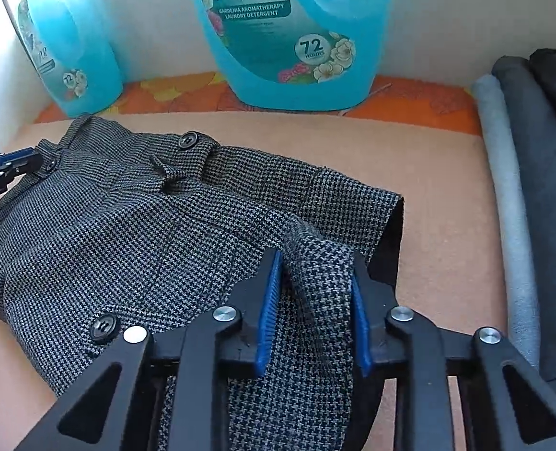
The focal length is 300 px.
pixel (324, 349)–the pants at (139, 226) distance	129 millimetres
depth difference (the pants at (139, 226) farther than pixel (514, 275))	47 millimetres
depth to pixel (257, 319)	81 millimetres
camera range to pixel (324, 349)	98 millimetres
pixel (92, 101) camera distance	326 millimetres
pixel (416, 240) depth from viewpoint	161 millimetres
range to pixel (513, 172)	140 millimetres
